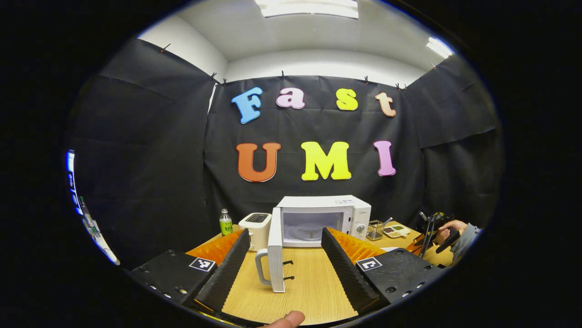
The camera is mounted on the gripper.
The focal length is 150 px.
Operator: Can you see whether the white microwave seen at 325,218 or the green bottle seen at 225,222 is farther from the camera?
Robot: The white microwave
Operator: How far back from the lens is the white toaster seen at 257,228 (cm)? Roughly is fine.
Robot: Approx. 51 cm
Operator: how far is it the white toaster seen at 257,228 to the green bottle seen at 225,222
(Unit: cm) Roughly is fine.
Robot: Approx. 16 cm
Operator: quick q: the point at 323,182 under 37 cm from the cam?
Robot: No
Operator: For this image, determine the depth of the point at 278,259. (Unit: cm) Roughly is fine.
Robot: Approx. 22 cm
